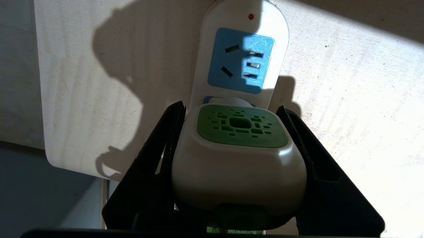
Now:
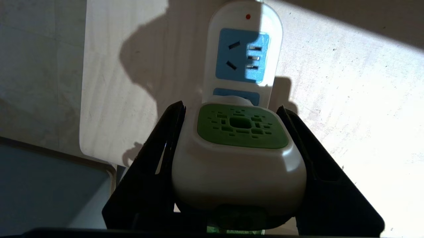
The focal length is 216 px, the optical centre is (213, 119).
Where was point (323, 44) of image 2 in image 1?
[313, 40]
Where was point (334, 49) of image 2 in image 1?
[326, 46]
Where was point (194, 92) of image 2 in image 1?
[170, 97]
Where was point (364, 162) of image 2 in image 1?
[359, 167]
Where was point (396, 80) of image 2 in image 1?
[394, 79]
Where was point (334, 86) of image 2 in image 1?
[327, 87]
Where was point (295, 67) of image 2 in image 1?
[283, 67]
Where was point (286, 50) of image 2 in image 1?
hidden
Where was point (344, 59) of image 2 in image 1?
[338, 57]
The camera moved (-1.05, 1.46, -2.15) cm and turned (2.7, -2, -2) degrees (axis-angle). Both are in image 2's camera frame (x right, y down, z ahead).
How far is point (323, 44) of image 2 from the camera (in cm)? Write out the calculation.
Same point in image 1: (313, 40)
Lens distortion: small
With the camera's turn undone = (313, 40) rotated by (-2.7, 2, 2) degrees = (323, 54)
Disparity in y = 54 - 44 = 10 px
Pixels from centre = 54 - 119 = -65 px
Depth = (focal length × move down - pixels from centre × move ahead) / disparity = (216 × 1.46 - (-65) × (-2.15)) / 10 = (315.36 - 139.75) / 10 = 175.61 / 10 = 17.6 cm
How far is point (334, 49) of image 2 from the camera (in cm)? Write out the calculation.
Same point in image 1: (326, 46)
Lens distortion: small
With the camera's turn undone = (326, 46) rotated by (-2.7, 2, 2) degrees = (336, 60)
Disparity in y = 60 - 49 = 11 px
Pixels from centre = 60 - 119 = -59 px
Depth = (focal length × move down - pixels from centre × move ahead) / disparity = (216 × 1.46 - (-59) × (-2.15)) / 11 = (315.36 - 126.85) / 11 = 188.51 / 11 = 17.1 cm
